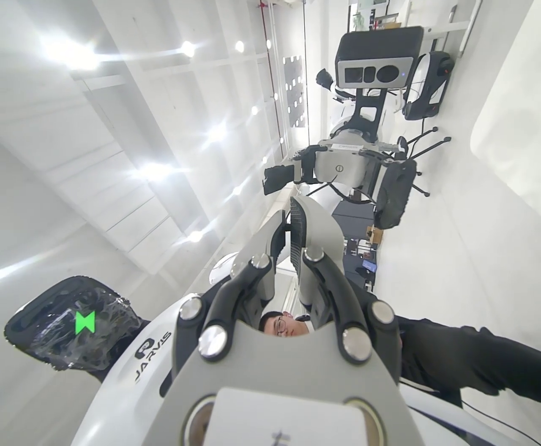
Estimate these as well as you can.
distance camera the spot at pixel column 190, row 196 3.87 m
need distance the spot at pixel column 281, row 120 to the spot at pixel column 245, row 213 3.41 m
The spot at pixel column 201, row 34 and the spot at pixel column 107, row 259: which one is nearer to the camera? the spot at pixel column 107, row 259
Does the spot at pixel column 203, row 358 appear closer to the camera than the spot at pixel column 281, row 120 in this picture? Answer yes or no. yes
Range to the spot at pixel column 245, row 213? 5.38 m
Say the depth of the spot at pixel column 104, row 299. 0.46 m
